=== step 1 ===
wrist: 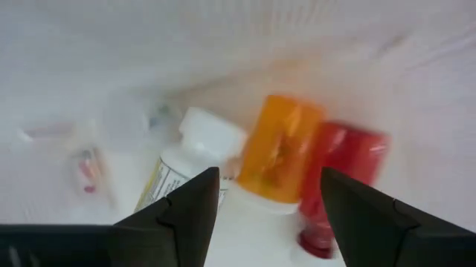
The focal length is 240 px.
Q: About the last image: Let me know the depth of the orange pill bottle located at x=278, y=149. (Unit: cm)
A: 15.6 centimeters.
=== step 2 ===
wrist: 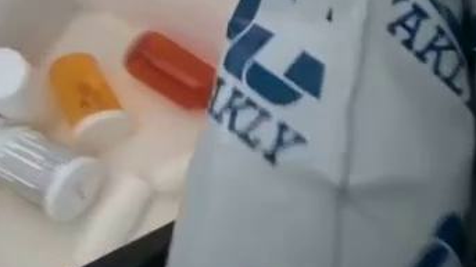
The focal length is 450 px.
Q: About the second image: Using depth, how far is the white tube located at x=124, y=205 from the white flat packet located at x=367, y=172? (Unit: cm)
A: 30.5 centimeters.
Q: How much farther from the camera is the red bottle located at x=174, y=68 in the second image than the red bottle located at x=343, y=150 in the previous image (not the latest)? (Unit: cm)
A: 22.2 centimeters.
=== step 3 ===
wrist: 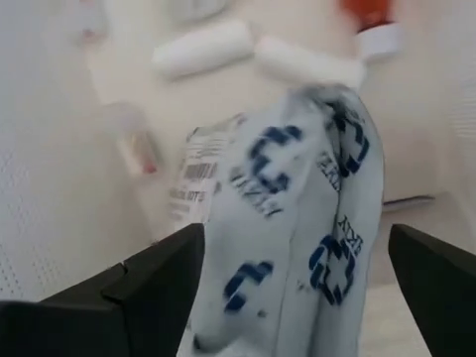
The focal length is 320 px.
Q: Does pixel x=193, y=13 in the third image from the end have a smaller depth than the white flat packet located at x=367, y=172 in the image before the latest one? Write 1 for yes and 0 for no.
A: 0
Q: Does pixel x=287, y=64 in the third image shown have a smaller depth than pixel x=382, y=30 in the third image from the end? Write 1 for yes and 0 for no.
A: 0
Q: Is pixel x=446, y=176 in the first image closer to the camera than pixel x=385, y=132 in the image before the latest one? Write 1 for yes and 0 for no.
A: 0
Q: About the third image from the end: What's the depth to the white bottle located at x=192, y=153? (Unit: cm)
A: 15.3 centimeters.
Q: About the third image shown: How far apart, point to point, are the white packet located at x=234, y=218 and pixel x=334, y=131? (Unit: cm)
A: 4.7 centimeters.
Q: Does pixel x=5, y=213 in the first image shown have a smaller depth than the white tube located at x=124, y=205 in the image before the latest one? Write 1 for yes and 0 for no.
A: 1
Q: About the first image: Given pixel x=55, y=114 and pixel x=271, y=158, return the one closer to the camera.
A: Pixel x=271, y=158.
